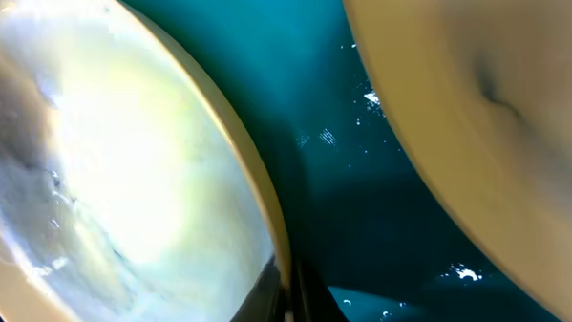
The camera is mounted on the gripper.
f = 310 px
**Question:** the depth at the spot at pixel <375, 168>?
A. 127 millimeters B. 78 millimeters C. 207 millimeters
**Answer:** B

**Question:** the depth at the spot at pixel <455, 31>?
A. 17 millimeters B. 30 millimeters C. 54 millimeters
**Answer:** C

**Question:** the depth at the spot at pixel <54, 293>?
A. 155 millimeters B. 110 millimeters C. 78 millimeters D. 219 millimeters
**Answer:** A

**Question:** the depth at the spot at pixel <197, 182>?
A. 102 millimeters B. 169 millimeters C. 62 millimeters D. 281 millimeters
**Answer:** A

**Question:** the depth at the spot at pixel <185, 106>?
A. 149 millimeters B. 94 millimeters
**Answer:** B

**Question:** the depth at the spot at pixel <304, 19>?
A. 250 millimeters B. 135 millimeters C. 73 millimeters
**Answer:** C

